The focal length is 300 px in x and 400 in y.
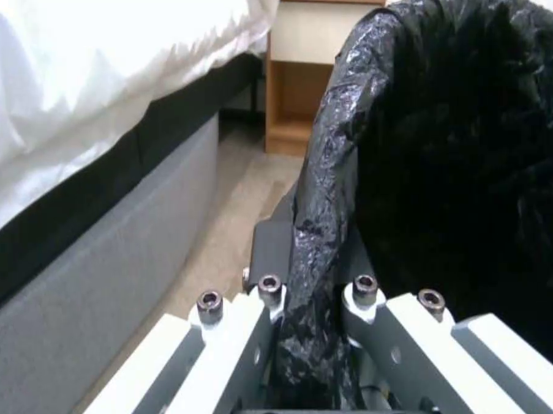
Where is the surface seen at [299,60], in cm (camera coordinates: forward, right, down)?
(107.9, 8.1, -39.3)

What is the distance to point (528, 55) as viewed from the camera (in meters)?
0.149

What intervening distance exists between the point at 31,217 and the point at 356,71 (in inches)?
14.60

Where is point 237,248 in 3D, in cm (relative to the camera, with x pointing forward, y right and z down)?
(74.5, -9.7, 7.8)

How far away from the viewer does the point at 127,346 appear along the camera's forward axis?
20.58 inches

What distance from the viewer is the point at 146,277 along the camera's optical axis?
553 millimetres

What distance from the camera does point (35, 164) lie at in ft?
0.957

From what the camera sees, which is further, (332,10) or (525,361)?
(332,10)

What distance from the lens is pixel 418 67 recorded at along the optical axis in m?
0.145

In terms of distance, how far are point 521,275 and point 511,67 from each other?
0.349ft

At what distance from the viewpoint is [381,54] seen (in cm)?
12.1

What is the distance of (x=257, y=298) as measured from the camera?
0.099 m

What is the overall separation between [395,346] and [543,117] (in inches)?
5.92

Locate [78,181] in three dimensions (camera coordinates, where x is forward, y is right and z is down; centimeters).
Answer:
(39.0, -26.0, -2.5)

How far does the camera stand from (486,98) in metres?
0.165

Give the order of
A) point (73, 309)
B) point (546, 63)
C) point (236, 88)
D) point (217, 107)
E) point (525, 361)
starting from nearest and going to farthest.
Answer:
point (525, 361)
point (546, 63)
point (73, 309)
point (217, 107)
point (236, 88)

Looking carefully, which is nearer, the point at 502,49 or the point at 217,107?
the point at 502,49

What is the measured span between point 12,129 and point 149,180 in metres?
0.309

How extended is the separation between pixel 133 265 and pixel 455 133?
0.499m

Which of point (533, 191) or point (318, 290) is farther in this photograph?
point (533, 191)

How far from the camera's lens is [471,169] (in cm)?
18.9

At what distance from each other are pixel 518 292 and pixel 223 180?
89.8cm

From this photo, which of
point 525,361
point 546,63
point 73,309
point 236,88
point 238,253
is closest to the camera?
point 525,361
